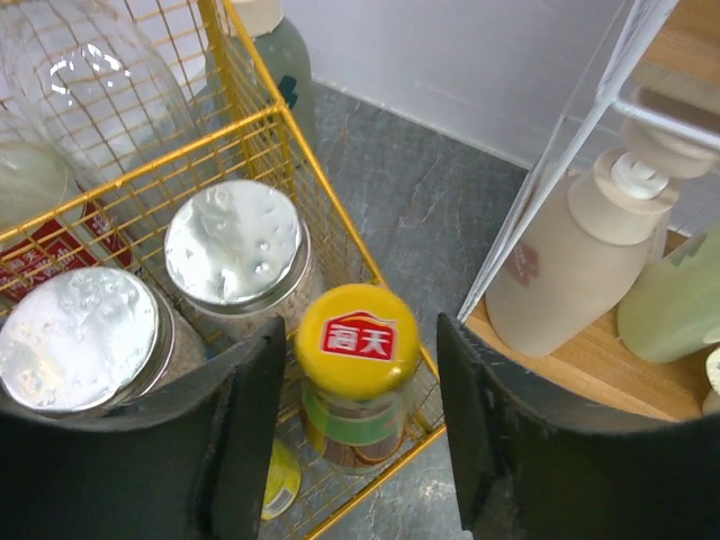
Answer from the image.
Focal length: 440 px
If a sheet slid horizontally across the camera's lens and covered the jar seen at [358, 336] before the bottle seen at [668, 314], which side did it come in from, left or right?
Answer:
left
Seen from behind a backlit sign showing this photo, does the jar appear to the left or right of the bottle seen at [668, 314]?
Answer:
right
